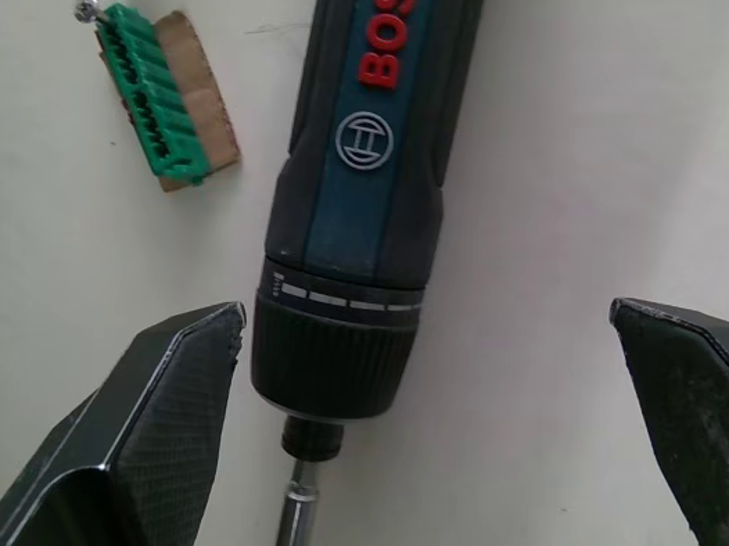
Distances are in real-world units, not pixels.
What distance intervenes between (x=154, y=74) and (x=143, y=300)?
0.066 m

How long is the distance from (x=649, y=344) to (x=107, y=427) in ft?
0.266

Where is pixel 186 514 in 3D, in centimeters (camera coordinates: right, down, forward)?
(-2.4, 3.3, 7.4)

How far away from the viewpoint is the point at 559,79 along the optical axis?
126mm

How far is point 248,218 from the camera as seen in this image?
0.152 meters

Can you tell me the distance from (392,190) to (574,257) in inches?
1.99

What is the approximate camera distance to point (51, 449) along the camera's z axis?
6.2 cm

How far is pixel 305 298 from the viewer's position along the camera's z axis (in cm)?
11.7

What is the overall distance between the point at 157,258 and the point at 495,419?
10.7cm

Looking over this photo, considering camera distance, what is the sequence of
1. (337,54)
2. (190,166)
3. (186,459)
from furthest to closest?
(190,166) > (337,54) > (186,459)

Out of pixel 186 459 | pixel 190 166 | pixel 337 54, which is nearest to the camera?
pixel 186 459

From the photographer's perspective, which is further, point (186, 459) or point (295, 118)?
point (295, 118)

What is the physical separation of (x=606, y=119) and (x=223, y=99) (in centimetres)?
10.0

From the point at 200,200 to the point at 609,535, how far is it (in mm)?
142

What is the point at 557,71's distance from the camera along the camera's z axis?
4.96 inches

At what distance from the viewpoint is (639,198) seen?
0.125m

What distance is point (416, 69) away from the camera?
10.9cm

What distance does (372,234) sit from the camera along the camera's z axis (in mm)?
114

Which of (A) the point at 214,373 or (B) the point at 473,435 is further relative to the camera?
(B) the point at 473,435

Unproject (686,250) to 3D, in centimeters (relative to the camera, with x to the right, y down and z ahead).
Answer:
(7.6, -0.5, 12.4)

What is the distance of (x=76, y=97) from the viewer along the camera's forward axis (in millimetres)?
164

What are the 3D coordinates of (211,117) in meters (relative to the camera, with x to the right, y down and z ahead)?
(-0.042, -0.043, 0.150)

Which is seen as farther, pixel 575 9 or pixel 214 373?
pixel 575 9
